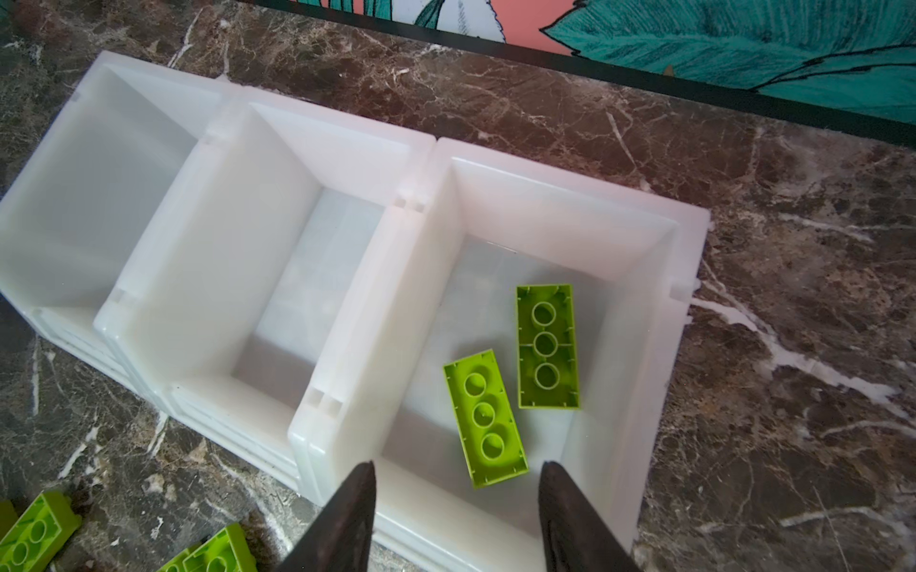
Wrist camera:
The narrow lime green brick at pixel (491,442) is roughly 3 cm across.
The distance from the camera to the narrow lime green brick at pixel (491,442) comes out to 18 cm.
